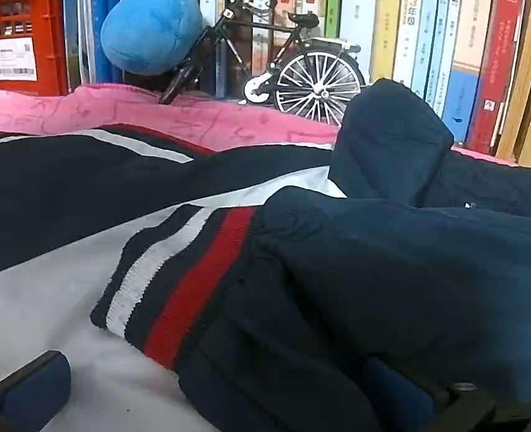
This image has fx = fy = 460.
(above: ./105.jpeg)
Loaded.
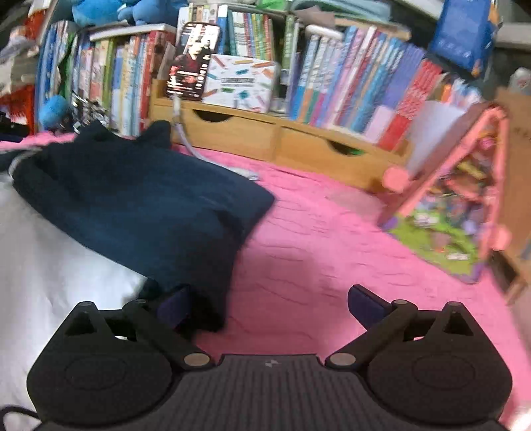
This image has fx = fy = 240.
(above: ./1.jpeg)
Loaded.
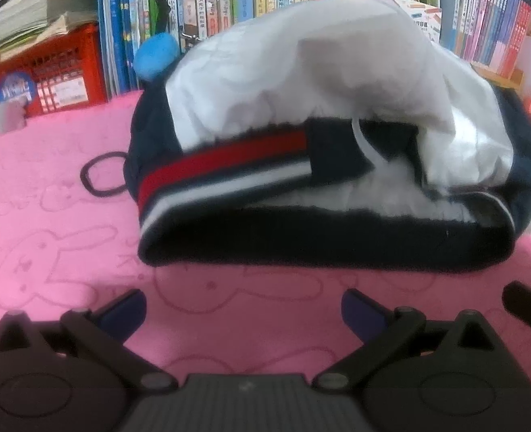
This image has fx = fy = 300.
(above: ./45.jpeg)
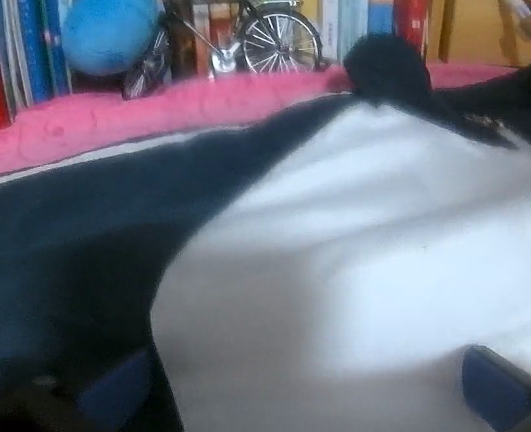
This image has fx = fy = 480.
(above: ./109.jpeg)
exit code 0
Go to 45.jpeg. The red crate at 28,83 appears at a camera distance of 36 centimetres.
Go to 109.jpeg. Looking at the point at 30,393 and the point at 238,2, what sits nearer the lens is the point at 30,393.
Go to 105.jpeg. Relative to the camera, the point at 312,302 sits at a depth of 16 centimetres.
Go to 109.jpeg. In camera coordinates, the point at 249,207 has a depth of 19 centimetres.
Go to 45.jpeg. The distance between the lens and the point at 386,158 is 25 centimetres.
